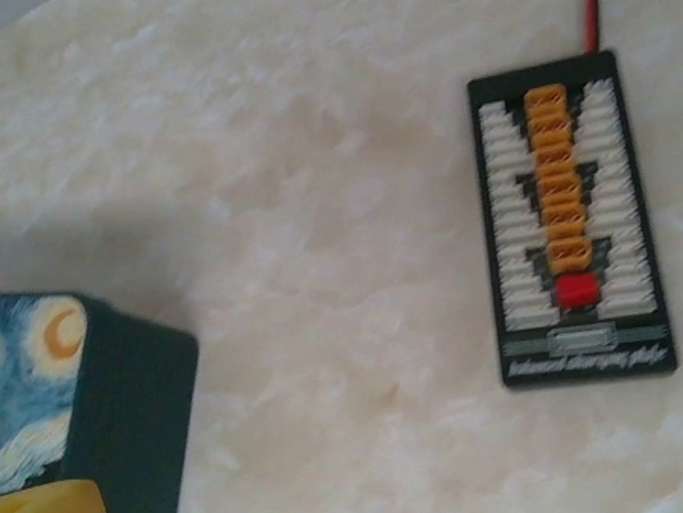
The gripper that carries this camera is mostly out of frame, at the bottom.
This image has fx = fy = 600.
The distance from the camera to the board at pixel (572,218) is 24 cm.
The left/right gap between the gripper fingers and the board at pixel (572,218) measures 7 cm to the right.
